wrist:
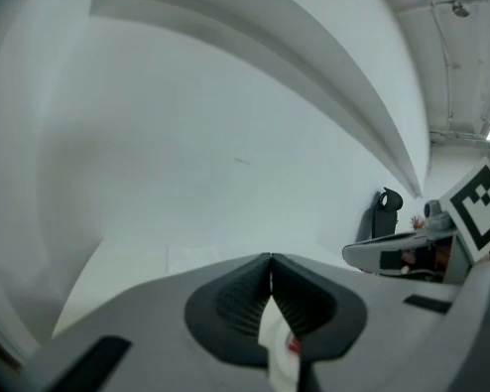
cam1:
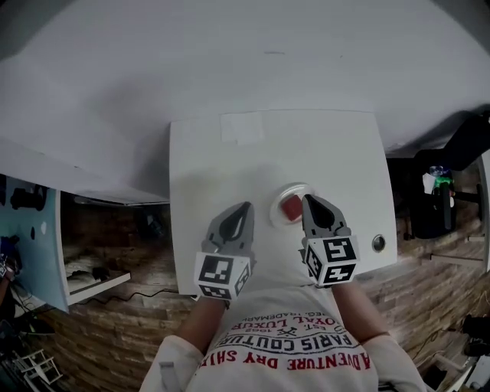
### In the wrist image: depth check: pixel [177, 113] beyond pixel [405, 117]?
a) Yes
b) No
b) No

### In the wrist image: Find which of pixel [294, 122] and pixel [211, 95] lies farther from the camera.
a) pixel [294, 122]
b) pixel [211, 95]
a) pixel [294, 122]

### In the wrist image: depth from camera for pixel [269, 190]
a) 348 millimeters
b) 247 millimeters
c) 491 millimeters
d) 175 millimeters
c) 491 millimeters

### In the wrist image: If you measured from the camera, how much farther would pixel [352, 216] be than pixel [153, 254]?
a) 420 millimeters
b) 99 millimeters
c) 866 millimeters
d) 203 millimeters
a) 420 millimeters

